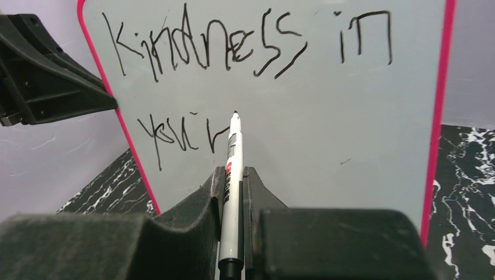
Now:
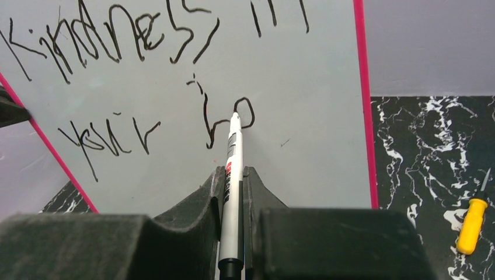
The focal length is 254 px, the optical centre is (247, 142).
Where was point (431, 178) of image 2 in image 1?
[470, 209]
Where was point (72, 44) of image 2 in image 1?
[168, 48]
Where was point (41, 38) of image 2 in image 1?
[143, 41]
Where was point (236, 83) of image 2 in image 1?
[310, 100]
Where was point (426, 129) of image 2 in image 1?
[466, 160]
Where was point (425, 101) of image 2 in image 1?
[466, 132]
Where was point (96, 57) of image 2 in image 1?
[186, 62]
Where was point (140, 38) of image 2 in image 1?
[230, 50]
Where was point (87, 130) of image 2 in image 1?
[162, 124]
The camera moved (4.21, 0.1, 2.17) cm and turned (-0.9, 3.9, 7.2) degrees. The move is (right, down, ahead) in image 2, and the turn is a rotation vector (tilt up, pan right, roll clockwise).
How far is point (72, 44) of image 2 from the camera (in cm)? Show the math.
Same point in image 1: (168, 48)
Lens distortion: small
Without the rotation = (168, 48) rotated by (0.9, -3.9, -7.2) degrees = (136, 53)
Shift in x = 136 - 72 = 64 px
Pixels from centre = 136 - 247 = -111 px
Depth = (focal length × move right - pixels from centre × move ahead) / shift = (254 × 4.21 - (-111) × 2.17) / 64 = (1069.34 - (-240.87)) / 64 = 1310.21 / 64 = 20.5 cm
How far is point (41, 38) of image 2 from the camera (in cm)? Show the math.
Same point in image 1: (143, 41)
Lens distortion: small
Without the rotation = (143, 41) rotated by (0.9, -3.9, -7.2) degrees = (109, 48)
Shift in x = 109 - 41 = 68 px
Pixels from centre = 109 - 247 = -138 px
Depth = (focal length × move right - pixels from centre × move ahead) / shift = (254 × 4.21 - (-138) × 2.17) / 68 = (1069.34 - (-299.46)) / 68 = 1368.8 / 68 = 20.1 cm
